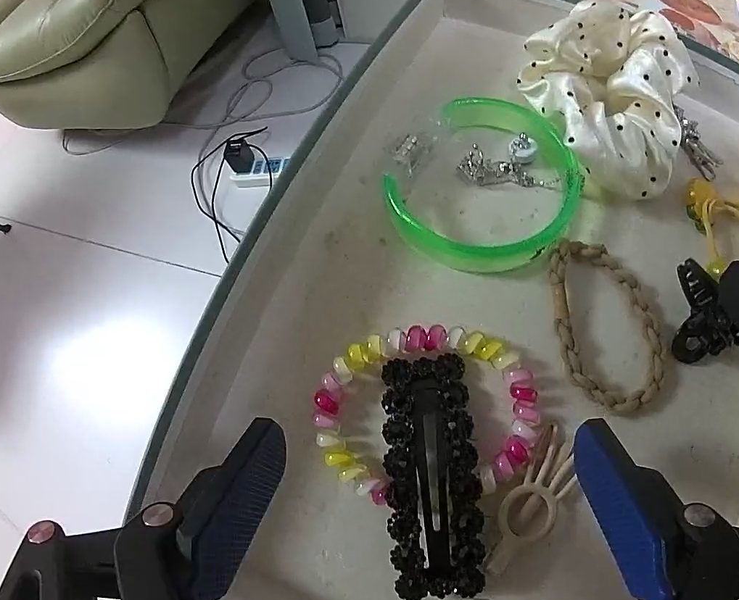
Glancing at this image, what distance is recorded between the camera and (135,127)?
2.776ft

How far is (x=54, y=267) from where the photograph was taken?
0.94m

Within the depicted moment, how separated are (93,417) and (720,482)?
997 mm

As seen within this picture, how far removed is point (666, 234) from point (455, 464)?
4.92 inches

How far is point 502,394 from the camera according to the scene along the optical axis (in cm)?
14.1

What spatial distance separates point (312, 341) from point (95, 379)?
2.878 ft

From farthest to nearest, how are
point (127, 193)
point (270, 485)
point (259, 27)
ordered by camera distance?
point (259, 27), point (127, 193), point (270, 485)

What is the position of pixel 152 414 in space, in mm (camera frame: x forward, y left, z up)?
(770, 422, -213)

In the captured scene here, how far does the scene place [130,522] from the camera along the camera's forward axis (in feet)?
0.23

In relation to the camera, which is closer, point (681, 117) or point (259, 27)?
point (681, 117)

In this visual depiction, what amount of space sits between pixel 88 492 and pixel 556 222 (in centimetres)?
98.9

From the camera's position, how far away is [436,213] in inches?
6.70

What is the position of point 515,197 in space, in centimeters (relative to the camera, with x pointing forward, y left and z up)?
(16.7, -5.7, 4.1)

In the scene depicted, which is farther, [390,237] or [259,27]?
[259,27]

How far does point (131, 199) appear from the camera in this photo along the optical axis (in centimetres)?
94.5

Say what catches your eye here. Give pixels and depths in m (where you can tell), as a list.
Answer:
- cream tray (307,274): 0.172 m
- polka-dot scrunchie (613,99): 0.151 m
- pink-yellow bead bracelet (337,386)
- black beaded hair clip (434,477): 0.127 m
- braided tan band (605,339)
- green bangle (483,201)

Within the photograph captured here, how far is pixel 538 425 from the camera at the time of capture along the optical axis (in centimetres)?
13.7

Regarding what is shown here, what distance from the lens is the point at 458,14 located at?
20.9 centimetres
